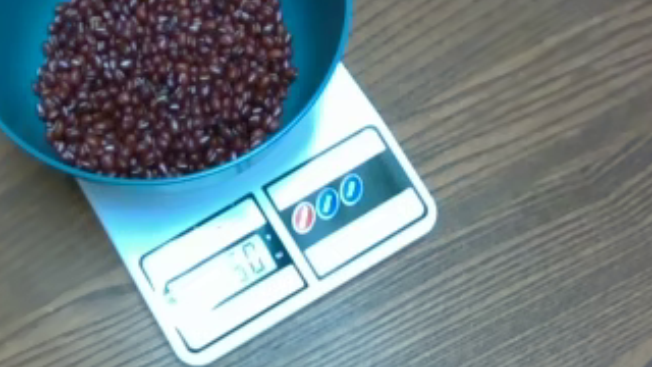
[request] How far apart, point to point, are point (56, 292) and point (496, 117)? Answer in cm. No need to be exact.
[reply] 26
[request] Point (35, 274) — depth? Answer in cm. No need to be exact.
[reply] 33
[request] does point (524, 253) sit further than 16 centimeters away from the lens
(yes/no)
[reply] yes
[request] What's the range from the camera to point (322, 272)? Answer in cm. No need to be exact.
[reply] 34
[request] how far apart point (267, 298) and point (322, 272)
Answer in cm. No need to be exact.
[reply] 3
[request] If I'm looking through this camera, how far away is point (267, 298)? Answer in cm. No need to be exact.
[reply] 33
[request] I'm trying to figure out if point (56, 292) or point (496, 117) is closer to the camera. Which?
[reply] point (56, 292)
